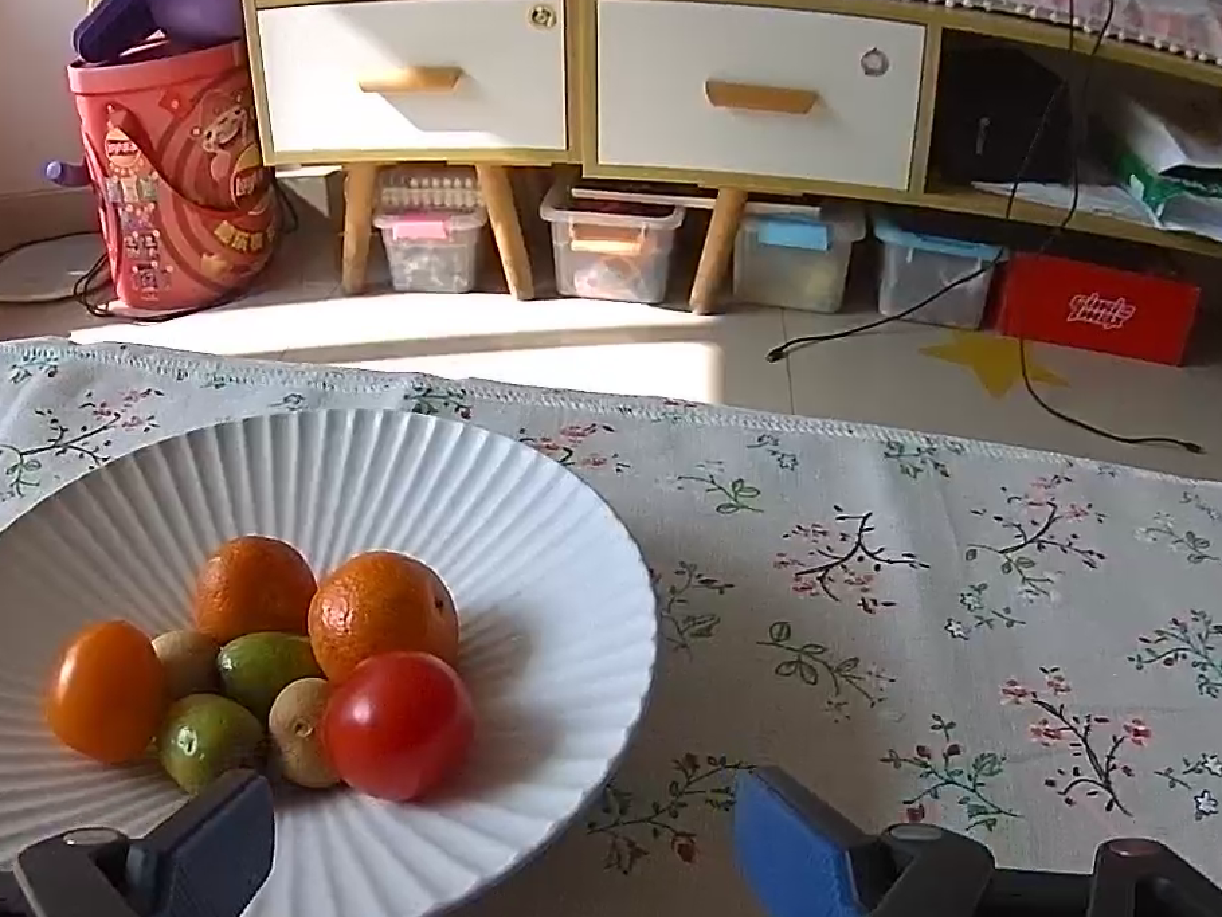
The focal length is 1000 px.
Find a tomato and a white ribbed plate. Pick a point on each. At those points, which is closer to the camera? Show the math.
Tomato: at (395, 729), depth ~ 22.6 cm
White ribbed plate: at (545, 571), depth ~ 29.0 cm
Comparison: 22.6 < 29.0
Closer: tomato
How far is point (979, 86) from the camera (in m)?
0.967
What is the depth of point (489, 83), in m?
1.051
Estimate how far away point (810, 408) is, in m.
1.043
